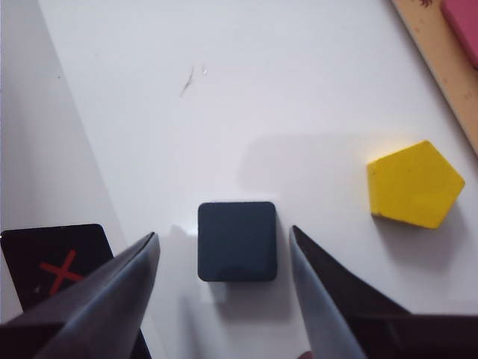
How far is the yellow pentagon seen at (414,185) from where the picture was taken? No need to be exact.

135 mm

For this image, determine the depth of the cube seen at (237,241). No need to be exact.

138 mm

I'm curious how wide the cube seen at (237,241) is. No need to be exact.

32 mm

